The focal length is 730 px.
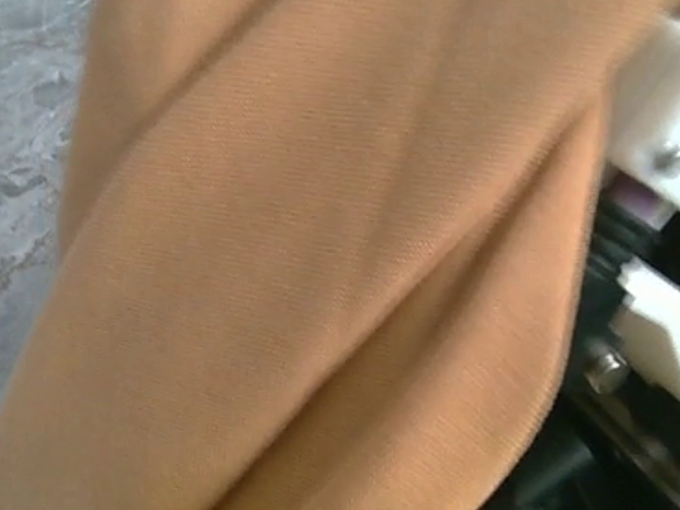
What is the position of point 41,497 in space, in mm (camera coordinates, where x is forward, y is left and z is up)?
(99, 43, -35)

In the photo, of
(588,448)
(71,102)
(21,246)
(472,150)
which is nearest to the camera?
(472,150)

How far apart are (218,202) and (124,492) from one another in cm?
4.0

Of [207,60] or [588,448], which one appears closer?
[207,60]

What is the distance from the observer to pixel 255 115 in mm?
81

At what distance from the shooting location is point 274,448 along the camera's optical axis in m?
0.09

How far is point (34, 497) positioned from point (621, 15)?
95 mm

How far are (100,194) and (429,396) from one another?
46 millimetres

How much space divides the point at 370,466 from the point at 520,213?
32 millimetres

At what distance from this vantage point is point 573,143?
2.98 inches

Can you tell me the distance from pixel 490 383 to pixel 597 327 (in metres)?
0.03

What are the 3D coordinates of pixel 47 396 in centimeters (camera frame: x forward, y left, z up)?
(9.6, 4.0, -1.9)

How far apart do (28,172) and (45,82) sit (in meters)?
0.08

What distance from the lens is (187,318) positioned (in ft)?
0.28

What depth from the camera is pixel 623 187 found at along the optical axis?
3.51 inches

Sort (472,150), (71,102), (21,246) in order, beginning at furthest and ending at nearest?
(71,102)
(21,246)
(472,150)

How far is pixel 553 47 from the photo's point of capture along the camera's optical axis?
7.2 centimetres

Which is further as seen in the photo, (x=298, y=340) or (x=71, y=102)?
(x=71, y=102)

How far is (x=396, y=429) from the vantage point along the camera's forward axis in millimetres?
80

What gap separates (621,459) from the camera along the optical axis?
124 mm

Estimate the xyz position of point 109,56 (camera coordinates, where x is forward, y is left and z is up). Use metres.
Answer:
(0.084, 0.027, 0.023)

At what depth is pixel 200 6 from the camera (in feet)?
0.26

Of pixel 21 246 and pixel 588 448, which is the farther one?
pixel 21 246
